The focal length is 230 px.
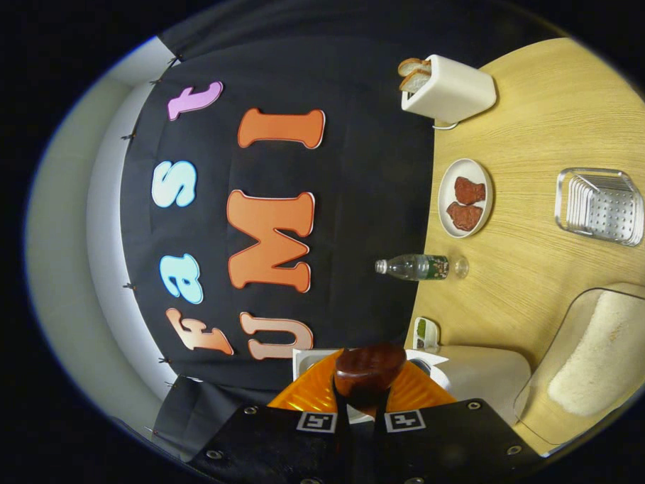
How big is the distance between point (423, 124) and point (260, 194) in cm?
62.0

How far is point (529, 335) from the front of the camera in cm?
22.8

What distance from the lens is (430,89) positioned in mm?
301

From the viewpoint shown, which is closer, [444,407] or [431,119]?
[444,407]

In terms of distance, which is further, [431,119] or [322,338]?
[322,338]

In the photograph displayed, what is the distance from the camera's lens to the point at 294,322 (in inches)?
32.53

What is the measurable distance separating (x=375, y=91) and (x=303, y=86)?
25.3 centimetres

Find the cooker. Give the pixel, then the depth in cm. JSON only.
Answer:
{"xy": [481, 372], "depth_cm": 18.2}

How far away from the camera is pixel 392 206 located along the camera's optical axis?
710 mm

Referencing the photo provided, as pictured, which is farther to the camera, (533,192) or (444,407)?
(533,192)

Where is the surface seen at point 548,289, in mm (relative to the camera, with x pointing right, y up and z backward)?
(343, -81, -210)

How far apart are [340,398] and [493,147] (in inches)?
21.03

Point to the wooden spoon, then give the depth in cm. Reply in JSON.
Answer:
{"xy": [369, 368], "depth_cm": 7.5}

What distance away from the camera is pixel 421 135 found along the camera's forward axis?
64.7cm

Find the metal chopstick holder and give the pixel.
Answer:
(601, 206)

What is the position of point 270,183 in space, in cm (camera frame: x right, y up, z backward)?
(-17.2, 21.3, -70.2)

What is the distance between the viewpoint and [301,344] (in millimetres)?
863

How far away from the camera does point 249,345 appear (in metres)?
0.867

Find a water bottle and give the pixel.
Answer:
(417,266)

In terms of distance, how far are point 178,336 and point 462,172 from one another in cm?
135.7

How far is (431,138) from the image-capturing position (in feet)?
2.125
